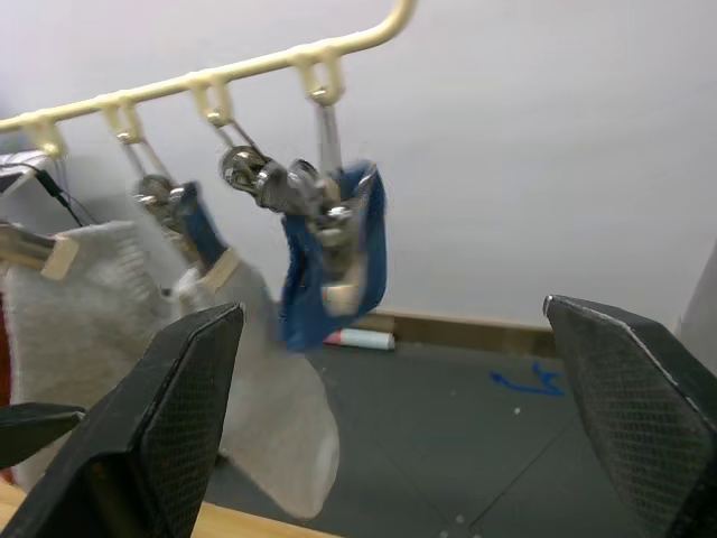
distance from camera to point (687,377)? About 0.066 m
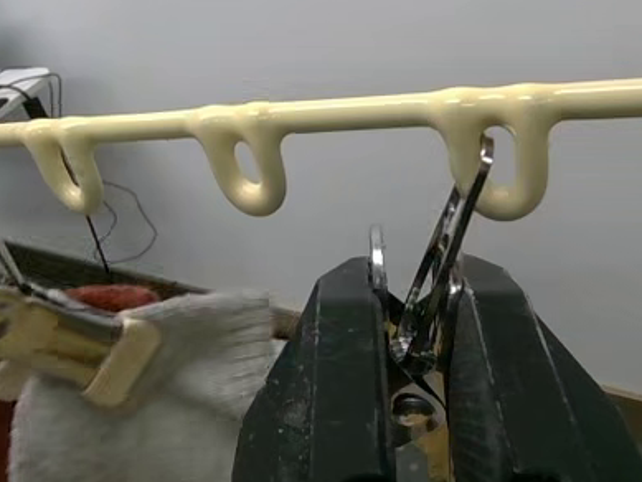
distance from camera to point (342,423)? About 0.065 m
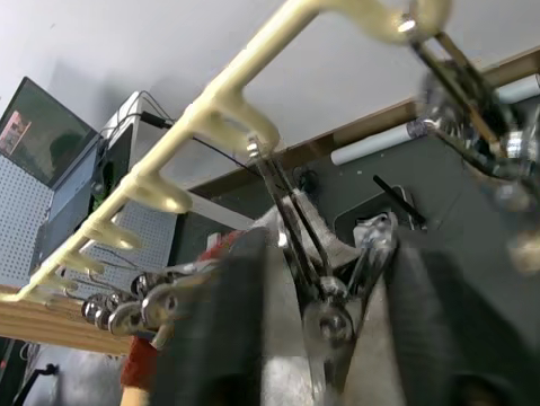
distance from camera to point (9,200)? About 1.498 m
